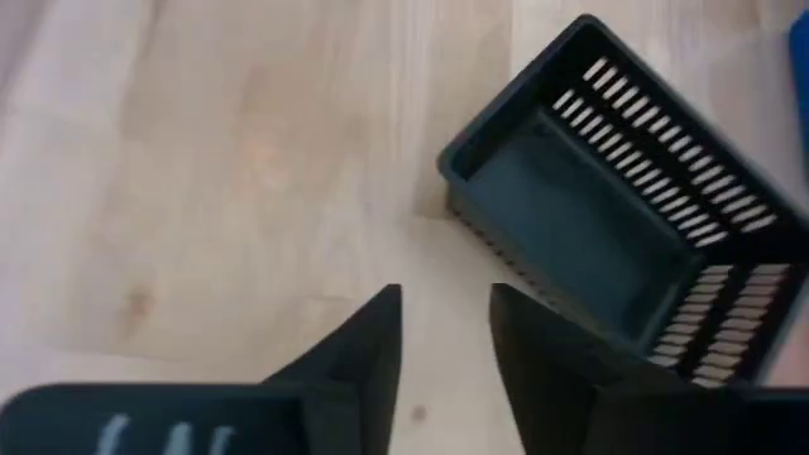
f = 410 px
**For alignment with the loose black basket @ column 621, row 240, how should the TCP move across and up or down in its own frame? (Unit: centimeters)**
10.7cm right, 2.8cm down

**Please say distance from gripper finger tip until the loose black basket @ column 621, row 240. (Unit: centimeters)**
15.8cm

